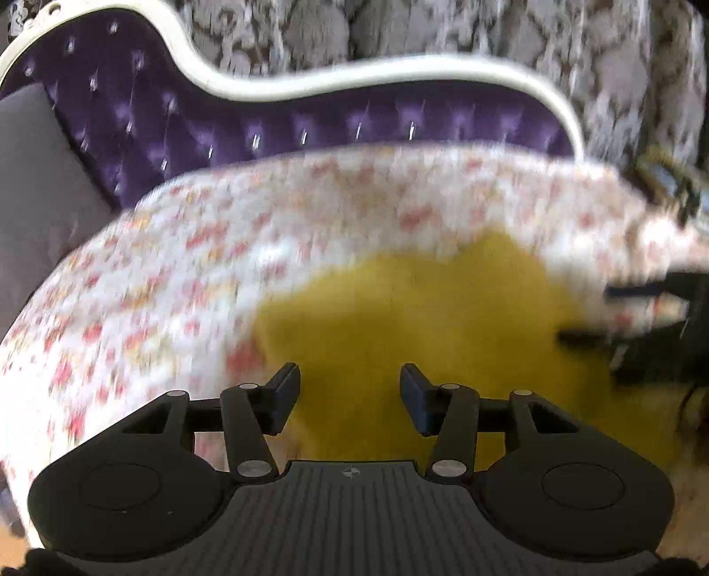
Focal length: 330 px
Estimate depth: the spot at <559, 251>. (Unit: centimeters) 31.0
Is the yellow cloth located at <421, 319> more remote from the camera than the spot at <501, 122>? Nope.
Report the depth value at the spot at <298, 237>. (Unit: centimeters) 34.7
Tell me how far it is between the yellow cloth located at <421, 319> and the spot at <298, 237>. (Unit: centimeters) 18.5
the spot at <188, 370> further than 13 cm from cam Yep.
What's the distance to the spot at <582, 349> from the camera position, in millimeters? 180
